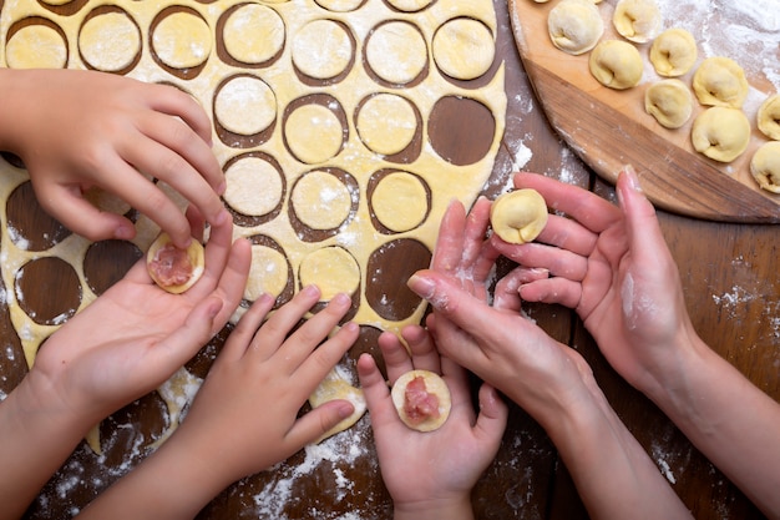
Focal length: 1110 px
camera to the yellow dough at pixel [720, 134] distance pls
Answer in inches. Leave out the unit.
28
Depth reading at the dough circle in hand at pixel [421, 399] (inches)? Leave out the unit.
28
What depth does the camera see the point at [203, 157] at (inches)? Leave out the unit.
27
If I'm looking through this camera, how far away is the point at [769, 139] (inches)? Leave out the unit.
29
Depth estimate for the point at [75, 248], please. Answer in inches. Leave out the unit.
29
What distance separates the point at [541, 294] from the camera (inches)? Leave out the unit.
28
